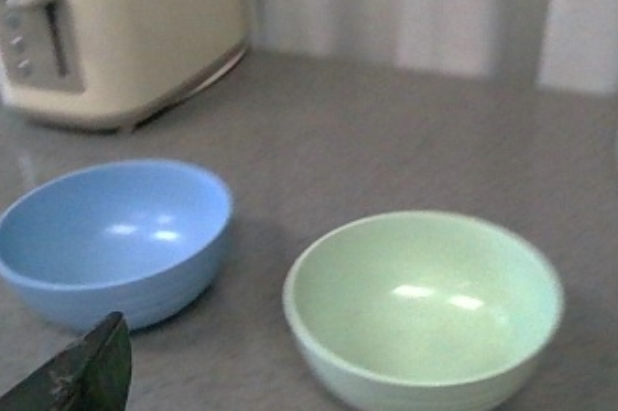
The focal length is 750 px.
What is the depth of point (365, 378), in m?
0.317
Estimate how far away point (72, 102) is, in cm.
63.5
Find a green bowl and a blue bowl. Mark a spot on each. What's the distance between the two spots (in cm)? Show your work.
Green bowl: at (421, 314), depth ≈ 42.4 cm
Blue bowl: at (113, 243), depth ≈ 48.4 cm
Offset in the image plane ≈ 19.8 cm
Depth offset = 48.4 - 42.4 = 6.0 cm
Distance = √(offset in the image plane² + depth offset²) = √(19.8² + 6.0²) = 20.7 cm
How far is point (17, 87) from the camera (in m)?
0.651
